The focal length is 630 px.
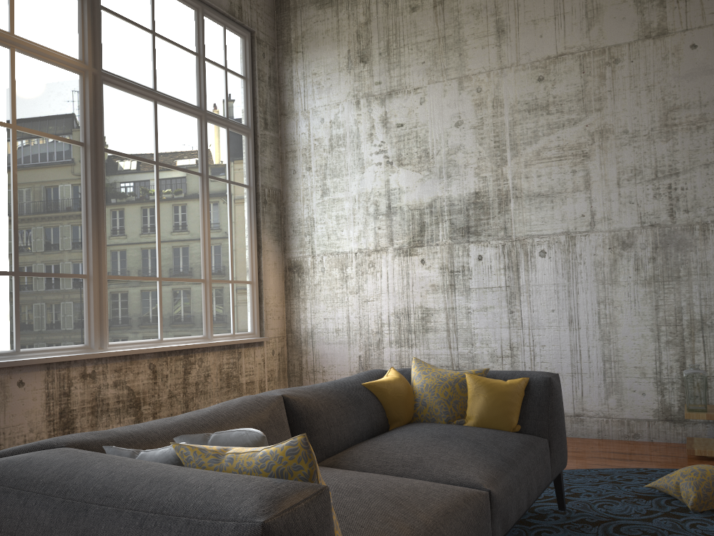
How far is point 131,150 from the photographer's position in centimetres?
546

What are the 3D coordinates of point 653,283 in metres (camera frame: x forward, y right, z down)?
(5.48, 2.57, 0.13)

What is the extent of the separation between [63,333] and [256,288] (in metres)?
2.39

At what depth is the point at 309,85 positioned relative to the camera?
7.21 metres

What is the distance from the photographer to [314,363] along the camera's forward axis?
7026 mm

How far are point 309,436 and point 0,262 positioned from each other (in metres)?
2.74

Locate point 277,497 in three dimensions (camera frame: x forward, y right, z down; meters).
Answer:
(1.37, -0.17, 0.50)

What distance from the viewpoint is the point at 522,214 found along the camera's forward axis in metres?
6.03

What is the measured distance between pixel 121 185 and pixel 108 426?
1975 mm

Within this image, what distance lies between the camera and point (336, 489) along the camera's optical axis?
2.21 m

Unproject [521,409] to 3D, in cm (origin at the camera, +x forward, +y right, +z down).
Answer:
(347, 91, 78)

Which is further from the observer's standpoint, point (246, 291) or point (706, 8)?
point (246, 291)

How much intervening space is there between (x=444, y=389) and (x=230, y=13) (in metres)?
4.94

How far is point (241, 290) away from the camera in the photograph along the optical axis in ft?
21.9

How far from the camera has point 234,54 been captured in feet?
22.5

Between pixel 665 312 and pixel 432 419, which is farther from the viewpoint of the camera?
pixel 665 312

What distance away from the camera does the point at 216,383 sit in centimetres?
611

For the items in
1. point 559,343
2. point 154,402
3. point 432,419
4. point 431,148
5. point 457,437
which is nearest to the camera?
point 457,437

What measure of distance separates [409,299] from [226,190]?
2.20 meters

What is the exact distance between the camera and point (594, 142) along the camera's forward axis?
576 cm

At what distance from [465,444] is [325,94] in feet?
16.5

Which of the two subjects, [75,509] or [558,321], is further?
[558,321]

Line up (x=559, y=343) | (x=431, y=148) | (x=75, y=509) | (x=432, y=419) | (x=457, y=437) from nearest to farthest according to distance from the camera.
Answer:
(x=75, y=509), (x=457, y=437), (x=432, y=419), (x=559, y=343), (x=431, y=148)
